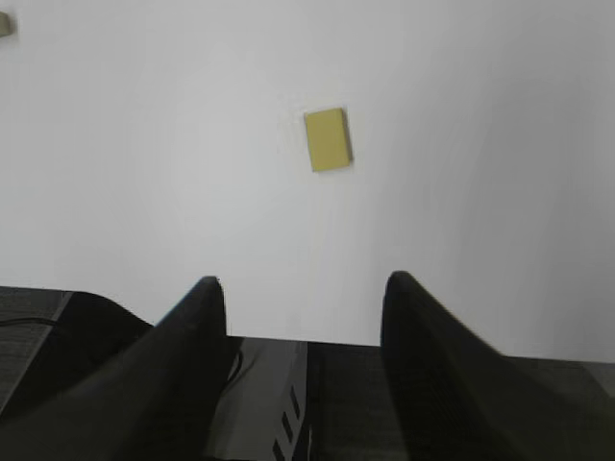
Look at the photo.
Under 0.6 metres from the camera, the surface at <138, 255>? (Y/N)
Y.
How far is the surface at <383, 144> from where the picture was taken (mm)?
Around 255 millimetres.
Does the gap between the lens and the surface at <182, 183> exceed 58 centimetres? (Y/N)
N.
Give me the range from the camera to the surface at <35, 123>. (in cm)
26.7 centimetres from the camera.
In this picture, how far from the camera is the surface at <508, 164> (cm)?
Close to 25.3 centimetres.
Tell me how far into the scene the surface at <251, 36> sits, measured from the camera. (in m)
The camera is 0.246 metres from the surface at <251, 36>.
